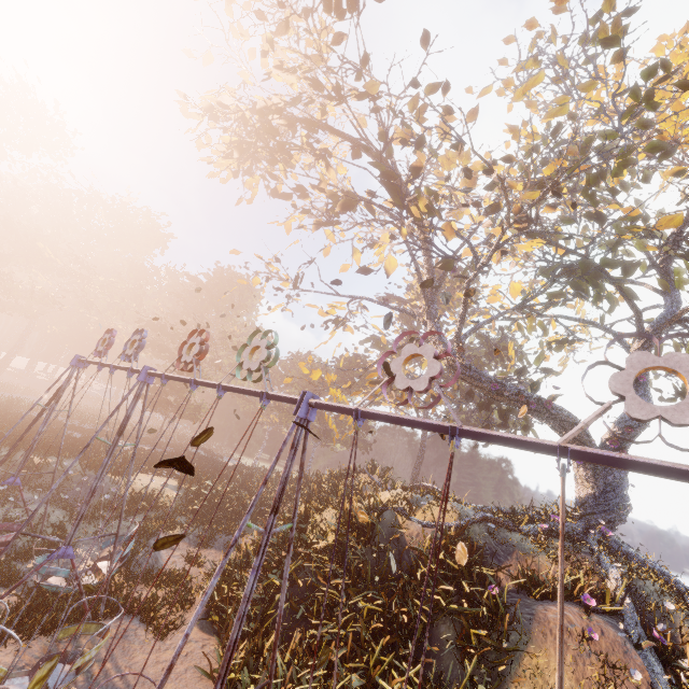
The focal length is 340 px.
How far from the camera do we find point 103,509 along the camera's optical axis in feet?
50.9

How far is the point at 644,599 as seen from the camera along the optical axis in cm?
1056

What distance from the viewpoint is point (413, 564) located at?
10164 mm

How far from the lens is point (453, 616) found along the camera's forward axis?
9359mm

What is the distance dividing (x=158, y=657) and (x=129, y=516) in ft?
30.1

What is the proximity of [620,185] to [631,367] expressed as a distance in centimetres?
1607

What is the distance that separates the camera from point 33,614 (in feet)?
26.3

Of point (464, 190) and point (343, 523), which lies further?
point (343, 523)

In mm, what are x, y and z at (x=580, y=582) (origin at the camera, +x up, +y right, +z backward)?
(-7257, 7192, -10484)

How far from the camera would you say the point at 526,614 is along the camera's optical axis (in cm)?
923

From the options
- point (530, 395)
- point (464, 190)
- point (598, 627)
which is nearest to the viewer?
point (464, 190)

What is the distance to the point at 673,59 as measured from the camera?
21.5 m

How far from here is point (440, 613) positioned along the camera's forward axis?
30.9 feet

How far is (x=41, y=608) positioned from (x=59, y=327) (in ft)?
271

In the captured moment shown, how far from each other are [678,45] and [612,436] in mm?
25501

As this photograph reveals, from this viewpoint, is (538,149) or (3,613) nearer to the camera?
(3,613)

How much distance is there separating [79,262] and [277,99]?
4956 cm

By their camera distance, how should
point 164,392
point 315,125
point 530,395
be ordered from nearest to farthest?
point 530,395 → point 315,125 → point 164,392

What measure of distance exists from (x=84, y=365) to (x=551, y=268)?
1863cm

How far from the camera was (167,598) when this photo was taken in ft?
33.7

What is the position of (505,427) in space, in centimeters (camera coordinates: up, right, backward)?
(-535, 1032, -2209)

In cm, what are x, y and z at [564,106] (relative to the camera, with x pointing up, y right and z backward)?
(743, 686, -1073)
